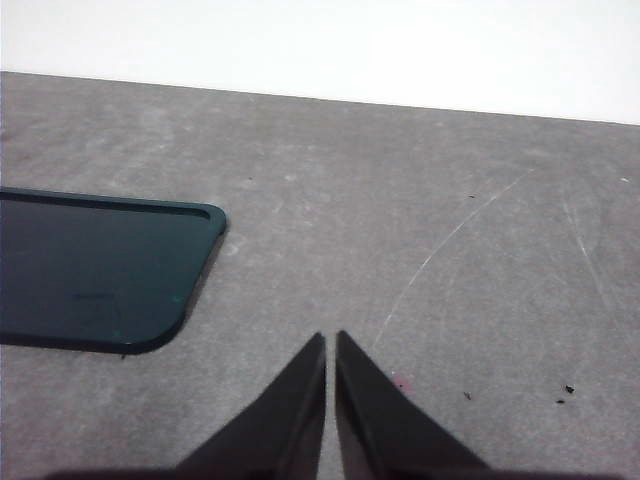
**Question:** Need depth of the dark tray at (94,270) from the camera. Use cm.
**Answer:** About 31.3 cm.

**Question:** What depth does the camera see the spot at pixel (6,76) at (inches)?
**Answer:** Maybe 26.2 in.

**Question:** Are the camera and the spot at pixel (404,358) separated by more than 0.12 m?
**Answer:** yes

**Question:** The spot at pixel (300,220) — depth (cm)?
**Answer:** Approximately 39.3 cm.

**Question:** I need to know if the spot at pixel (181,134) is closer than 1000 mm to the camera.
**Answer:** yes

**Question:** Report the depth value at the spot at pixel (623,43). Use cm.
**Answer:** 62.5 cm or so.

